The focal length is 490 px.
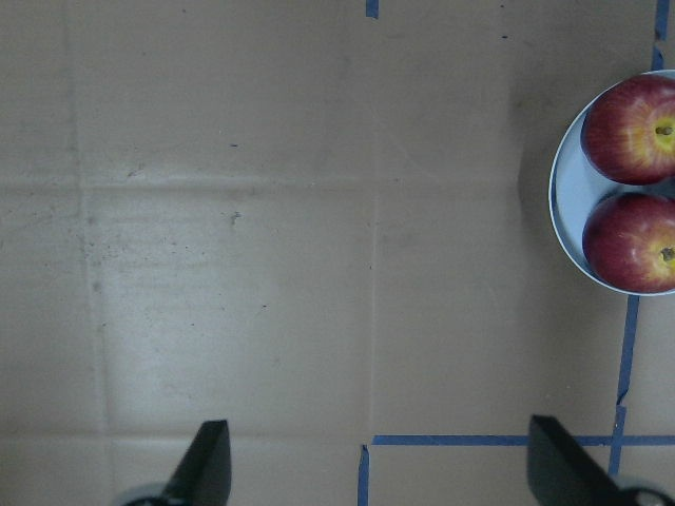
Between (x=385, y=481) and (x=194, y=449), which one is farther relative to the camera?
(x=385, y=481)

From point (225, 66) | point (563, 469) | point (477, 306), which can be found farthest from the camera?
point (477, 306)

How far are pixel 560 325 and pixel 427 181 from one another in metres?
0.174

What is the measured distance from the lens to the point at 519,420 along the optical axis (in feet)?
1.464

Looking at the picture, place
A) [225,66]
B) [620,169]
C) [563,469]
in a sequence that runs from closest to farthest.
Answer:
[563,469] → [620,169] → [225,66]

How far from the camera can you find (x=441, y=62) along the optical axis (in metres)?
0.396

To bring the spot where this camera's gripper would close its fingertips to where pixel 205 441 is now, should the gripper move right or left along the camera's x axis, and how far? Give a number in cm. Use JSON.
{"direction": "left", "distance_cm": 4.8}

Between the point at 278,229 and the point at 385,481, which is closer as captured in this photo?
the point at 278,229

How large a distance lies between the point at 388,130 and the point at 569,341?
0.244m

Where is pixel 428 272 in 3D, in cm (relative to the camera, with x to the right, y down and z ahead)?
(7.8, 1.5, 42.4)

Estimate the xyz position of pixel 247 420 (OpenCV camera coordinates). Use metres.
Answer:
(-0.083, 0.151, 0.446)

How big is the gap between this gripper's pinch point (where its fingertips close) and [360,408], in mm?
296

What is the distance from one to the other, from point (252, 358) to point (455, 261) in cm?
19.8

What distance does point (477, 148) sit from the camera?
406 millimetres

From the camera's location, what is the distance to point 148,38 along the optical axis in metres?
0.394

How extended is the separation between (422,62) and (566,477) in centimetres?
34.7

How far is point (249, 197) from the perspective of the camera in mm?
414

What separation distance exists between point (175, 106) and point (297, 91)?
3.99 inches

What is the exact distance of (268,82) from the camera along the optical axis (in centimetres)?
39.9

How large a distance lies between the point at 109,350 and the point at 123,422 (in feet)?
0.226

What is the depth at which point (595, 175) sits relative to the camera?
15.68 inches

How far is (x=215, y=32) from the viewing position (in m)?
0.393

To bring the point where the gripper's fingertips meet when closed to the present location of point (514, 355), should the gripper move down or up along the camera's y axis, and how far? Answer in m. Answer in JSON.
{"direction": "down", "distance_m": 0.032}

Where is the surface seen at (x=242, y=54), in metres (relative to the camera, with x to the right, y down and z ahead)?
(-0.078, -0.162, 0.395)

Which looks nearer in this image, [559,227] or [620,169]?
[620,169]

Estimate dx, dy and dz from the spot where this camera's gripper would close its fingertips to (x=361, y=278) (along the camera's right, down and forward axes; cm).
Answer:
(0.7, -3.7, 26.4)

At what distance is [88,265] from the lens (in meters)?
0.423
